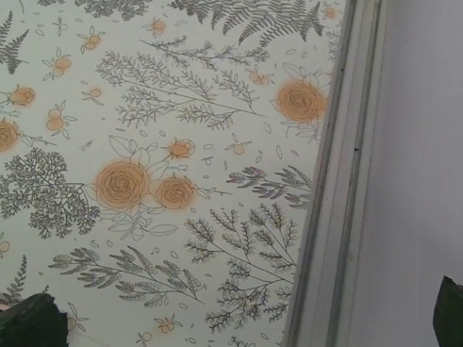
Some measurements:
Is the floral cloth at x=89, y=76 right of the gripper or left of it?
left
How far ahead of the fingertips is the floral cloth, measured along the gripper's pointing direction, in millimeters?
276
